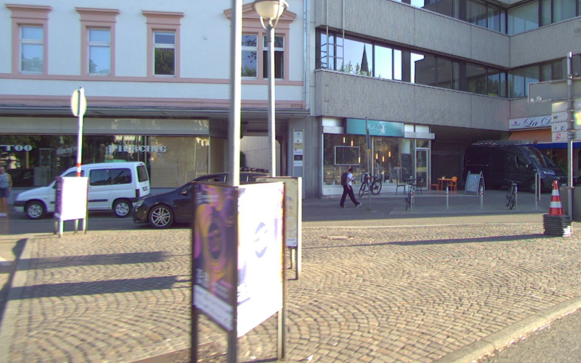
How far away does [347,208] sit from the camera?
52.2ft

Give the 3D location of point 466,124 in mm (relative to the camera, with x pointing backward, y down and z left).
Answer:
(-23899, -3146, -10070)

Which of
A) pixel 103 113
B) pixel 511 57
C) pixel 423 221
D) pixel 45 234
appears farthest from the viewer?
pixel 511 57

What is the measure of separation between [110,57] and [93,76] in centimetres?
104

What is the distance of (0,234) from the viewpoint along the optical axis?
1048cm

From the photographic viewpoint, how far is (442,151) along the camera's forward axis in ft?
90.0

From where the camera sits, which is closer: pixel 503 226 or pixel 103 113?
pixel 503 226

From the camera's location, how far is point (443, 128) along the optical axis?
82.1ft

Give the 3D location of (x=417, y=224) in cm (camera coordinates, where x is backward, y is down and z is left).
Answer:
(-1122, 108, -336)

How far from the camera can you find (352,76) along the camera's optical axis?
19.6 meters

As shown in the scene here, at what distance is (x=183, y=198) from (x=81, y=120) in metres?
3.09

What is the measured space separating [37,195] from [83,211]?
5.49m

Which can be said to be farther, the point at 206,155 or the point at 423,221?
the point at 206,155

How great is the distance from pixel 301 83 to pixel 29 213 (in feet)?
37.3

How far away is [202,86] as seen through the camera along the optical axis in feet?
61.6

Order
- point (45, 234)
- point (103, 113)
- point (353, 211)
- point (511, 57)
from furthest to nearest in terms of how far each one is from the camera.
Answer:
point (511, 57) → point (103, 113) → point (353, 211) → point (45, 234)

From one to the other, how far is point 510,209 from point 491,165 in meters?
8.99

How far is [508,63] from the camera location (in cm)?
2594

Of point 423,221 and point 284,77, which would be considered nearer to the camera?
point 423,221

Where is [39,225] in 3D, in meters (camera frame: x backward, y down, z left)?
(-12.31, 1.17, 6.92)

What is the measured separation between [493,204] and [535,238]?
30.1 feet

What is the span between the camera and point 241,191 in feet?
8.56

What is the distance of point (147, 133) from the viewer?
18.6 meters
